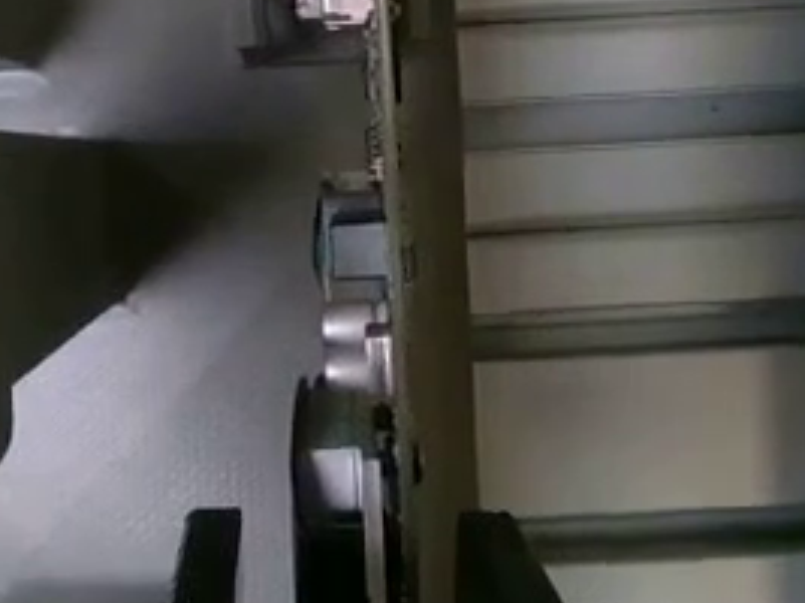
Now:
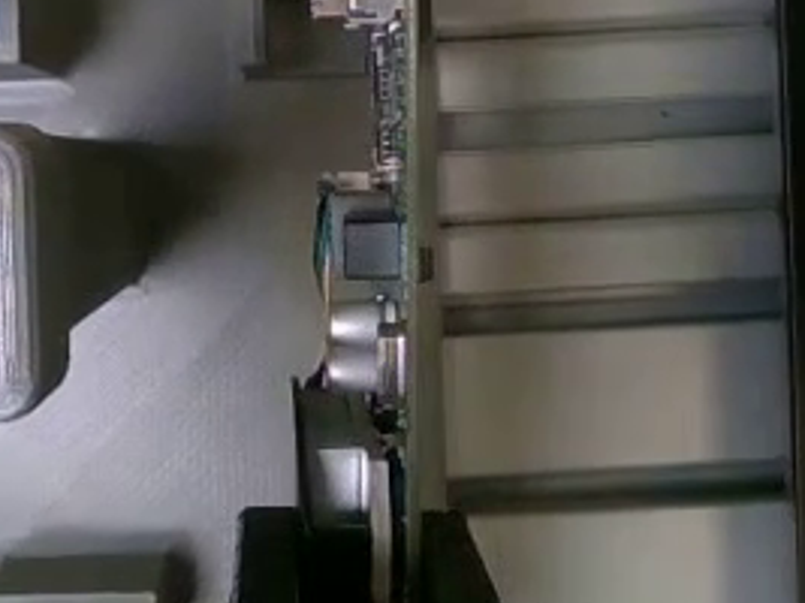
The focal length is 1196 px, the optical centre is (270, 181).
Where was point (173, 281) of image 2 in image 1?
[167, 299]
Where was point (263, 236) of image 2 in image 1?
[269, 244]
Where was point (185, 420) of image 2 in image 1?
[173, 460]
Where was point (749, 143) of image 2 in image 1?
out of view
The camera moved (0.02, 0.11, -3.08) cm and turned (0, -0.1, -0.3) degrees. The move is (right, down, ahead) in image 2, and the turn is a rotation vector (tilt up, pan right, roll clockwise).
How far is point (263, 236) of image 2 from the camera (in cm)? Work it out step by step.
In image 1: (269, 244)
Lens distortion: small
Corrected for the turn = (269, 244) rotated by (0, 0.1, 0.3) degrees = (271, 244)
Disparity in x = 271 - 263 = 8 px, too small to triangulate
Estimated depth ≈ 25.1 cm
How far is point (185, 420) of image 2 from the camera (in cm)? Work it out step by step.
In image 1: (173, 460)
Lens distortion: small
Corrected for the turn = (173, 460) rotated by (0, 0.1, 0.3) degrees = (174, 459)
Disparity in y = 459 - 420 = 39 px
Pixels from centre = 459 - 181 = 278 px
Depth = (focal length · move down - pixels from centre · move ahead) / disparity = (1196 · 0.11 - 278 · (-3.08)) / 39 = (131.56 - (-856.24)) / 39 = 987.8 / 39 = 25.3 cm
